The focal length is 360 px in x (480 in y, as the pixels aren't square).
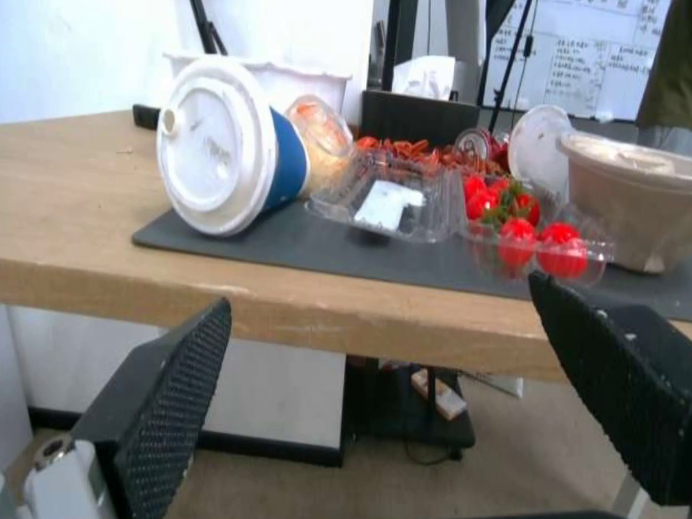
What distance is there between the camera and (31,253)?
0.21m

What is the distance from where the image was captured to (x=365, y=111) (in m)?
0.68

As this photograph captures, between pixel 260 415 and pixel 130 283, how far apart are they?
2.921 feet

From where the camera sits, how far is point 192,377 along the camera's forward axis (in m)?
0.09

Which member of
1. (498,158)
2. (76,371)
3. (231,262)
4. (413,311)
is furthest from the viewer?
(76,371)

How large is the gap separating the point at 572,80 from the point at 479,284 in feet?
8.93

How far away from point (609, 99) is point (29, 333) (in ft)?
10.35

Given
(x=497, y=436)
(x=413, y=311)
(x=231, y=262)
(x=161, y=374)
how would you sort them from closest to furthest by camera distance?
(x=161, y=374) → (x=413, y=311) → (x=231, y=262) → (x=497, y=436)

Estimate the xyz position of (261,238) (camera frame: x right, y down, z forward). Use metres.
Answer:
(-0.059, -0.011, 0.254)

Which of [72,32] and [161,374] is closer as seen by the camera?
[161,374]

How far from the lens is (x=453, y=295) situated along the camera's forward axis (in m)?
0.22

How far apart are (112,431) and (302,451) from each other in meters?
1.05

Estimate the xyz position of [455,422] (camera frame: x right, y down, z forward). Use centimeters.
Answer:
(34.7, 38.8, 113.0)

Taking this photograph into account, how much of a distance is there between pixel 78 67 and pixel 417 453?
1167 millimetres

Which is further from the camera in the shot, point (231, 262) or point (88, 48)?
point (88, 48)

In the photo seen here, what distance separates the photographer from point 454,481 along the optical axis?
1.05m

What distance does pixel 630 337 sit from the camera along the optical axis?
0.252 feet

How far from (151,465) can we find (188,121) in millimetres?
193

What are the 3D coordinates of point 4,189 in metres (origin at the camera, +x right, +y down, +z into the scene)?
(-0.272, -0.042, 0.287)

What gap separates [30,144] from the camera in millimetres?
421

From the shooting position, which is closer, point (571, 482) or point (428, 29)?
point (571, 482)

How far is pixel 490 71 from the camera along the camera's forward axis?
2.37 metres

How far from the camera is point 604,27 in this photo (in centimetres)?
228.2
